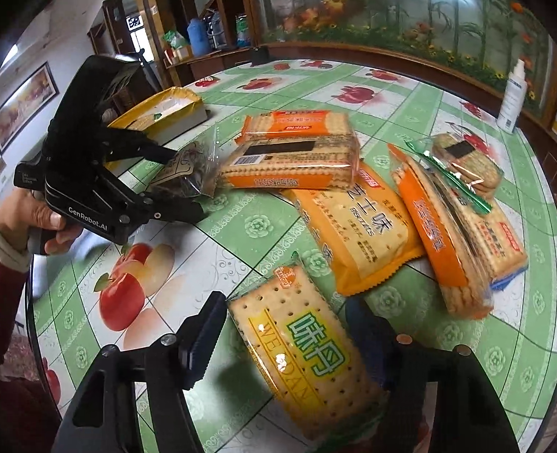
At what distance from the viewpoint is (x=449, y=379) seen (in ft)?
0.15

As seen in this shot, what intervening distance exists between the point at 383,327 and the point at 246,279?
0.09 metres

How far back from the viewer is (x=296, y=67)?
0.46m

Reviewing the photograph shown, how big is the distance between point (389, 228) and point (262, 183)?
0.09 meters

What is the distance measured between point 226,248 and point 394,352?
124 millimetres

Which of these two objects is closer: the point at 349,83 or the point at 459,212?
the point at 459,212

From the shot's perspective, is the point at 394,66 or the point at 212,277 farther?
the point at 394,66

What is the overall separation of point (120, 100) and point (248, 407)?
3.867 feet

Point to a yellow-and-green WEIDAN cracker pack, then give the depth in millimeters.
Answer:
(308, 353), 88 millimeters

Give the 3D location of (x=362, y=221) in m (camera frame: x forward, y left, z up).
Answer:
(0.131, -0.052, 0.004)

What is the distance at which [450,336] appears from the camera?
92mm

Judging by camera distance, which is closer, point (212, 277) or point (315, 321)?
point (315, 321)

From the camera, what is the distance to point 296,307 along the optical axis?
0.10 metres

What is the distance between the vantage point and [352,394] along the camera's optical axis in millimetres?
74

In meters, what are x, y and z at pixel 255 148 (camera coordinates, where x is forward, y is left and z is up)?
(0.178, 0.020, 0.065)

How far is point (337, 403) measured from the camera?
0.239ft

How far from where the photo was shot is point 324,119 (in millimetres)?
212

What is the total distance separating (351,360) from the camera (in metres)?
0.08
